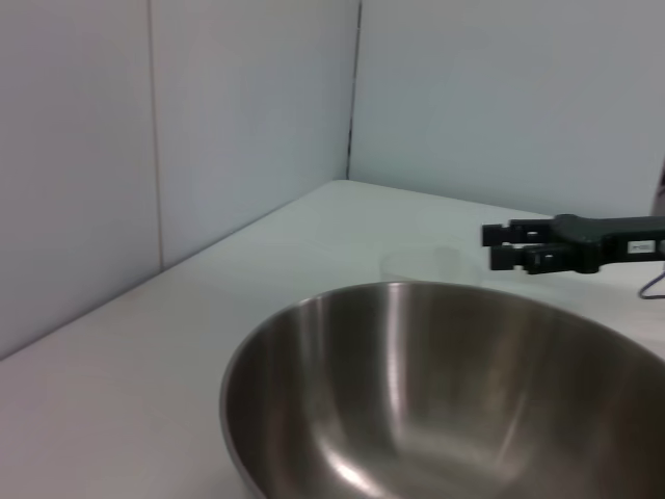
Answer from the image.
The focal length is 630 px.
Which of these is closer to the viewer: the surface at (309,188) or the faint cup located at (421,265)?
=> faint cup located at (421,265)
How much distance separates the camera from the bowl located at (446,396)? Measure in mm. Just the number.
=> 379
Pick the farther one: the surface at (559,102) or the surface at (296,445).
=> surface at (559,102)
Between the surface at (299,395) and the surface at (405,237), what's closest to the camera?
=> surface at (299,395)
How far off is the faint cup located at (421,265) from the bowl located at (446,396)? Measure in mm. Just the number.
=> 261
